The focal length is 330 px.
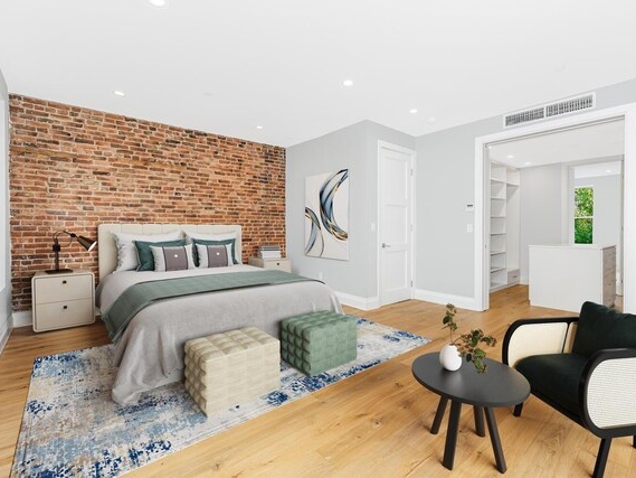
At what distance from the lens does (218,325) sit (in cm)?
252

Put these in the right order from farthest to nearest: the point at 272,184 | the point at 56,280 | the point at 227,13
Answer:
the point at 272,184 > the point at 56,280 > the point at 227,13

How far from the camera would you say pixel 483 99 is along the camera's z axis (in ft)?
11.8

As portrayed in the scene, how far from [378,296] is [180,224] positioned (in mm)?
2991

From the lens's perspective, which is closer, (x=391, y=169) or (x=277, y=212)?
(x=391, y=169)

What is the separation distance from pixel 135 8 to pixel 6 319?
3191 millimetres

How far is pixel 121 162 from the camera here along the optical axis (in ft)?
14.2

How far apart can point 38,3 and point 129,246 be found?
2496 mm

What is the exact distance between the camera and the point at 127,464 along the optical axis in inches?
62.9

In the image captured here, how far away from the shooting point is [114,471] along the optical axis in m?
1.54

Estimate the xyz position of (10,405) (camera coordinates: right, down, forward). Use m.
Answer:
(-1.93, 1.05, 2.14)

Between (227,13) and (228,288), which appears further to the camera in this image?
(228,288)

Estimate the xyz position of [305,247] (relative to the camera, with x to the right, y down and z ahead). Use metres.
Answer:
(-0.19, 0.15, 5.46)

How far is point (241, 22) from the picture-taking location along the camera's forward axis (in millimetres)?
2352

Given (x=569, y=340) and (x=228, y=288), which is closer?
(x=569, y=340)

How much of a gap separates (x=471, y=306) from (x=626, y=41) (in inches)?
124

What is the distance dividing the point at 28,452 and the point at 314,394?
5.00 ft

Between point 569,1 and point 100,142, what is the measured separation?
483 cm

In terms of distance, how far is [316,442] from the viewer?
1.75 m

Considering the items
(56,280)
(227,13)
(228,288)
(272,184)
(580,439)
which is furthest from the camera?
(272,184)

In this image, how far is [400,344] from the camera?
312cm

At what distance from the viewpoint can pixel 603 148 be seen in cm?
502

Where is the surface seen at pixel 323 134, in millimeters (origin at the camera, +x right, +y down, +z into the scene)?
(95, -1593, 5031)
